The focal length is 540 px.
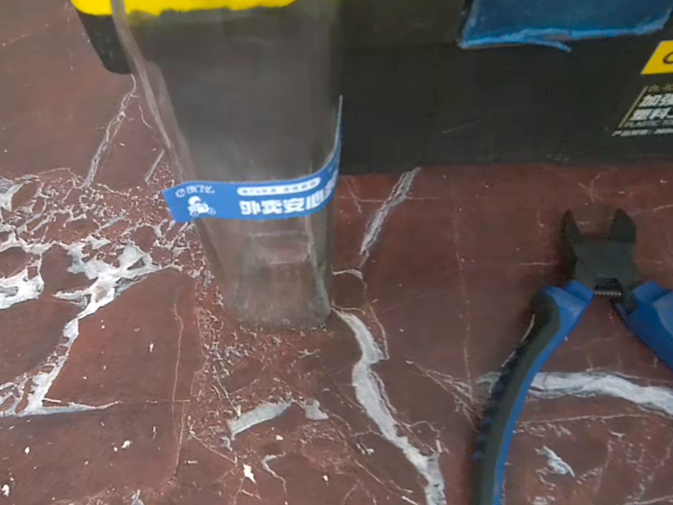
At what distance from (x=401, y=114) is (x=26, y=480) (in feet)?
0.84

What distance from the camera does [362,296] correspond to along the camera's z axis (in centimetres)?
29.6

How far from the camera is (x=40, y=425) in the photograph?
0.849 ft

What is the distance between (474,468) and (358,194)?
14.8 centimetres

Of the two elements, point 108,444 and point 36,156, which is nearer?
point 108,444

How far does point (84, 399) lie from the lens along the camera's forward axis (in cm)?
26.6

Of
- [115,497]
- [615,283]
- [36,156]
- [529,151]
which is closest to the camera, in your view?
[115,497]

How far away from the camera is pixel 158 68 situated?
0.14 meters

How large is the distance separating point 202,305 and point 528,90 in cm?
17.9

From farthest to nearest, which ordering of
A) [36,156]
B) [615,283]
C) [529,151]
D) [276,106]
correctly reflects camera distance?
[36,156]
[529,151]
[615,283]
[276,106]

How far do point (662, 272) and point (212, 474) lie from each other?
0.23 meters

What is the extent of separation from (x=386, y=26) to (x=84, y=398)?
8.55 inches

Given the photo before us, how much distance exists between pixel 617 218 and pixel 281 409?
18.1cm

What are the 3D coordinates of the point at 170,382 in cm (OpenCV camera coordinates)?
(-8.9, 6.4, 27.2)

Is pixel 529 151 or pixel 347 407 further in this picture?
pixel 529 151

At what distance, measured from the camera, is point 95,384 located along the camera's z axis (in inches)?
10.65

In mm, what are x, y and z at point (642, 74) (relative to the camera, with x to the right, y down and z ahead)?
(118, -65, 269)

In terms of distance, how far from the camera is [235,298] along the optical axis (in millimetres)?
262

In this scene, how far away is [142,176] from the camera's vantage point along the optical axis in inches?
13.03

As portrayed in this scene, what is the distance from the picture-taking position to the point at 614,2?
0.22 metres

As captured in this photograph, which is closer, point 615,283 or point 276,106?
point 276,106

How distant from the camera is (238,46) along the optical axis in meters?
0.13

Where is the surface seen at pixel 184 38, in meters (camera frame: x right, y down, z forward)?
(-0.037, -0.047, 0.129)
